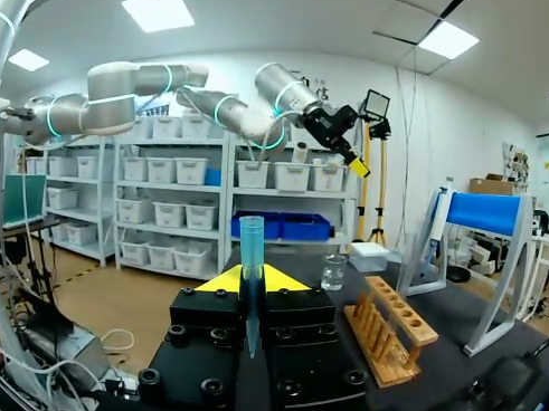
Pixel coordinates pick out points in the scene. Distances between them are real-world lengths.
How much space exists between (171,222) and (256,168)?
0.959 m

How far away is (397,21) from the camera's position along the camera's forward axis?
154.4 cm

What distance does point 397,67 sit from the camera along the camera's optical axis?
2.423m

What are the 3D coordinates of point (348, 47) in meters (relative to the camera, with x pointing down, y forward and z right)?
(-1.797, 2.198, 0.908)

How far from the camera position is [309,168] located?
1924 mm

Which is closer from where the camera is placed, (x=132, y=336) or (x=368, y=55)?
(x=132, y=336)

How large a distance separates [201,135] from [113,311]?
1723 millimetres

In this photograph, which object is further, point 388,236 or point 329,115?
point 388,236

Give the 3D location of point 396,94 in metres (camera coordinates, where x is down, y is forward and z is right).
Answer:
(-1.345, 2.454, 1.577)

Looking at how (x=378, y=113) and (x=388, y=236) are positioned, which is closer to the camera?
(x=378, y=113)

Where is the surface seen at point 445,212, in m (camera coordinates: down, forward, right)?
(0.027, 0.428, 0.385)

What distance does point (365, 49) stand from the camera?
2189 millimetres

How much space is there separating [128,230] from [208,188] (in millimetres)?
1229

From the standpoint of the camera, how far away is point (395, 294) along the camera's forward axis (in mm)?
368

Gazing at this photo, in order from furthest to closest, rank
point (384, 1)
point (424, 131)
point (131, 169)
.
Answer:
point (424, 131), point (131, 169), point (384, 1)

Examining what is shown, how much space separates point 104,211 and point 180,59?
2131 mm

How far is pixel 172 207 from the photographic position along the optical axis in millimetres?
2058

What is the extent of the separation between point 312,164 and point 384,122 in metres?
0.841

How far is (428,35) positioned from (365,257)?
247.0 centimetres

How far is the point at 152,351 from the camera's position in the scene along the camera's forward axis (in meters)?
1.070

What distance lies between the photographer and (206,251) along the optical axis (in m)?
2.150

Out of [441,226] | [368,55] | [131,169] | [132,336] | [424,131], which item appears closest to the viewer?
[441,226]

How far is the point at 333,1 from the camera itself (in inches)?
57.02
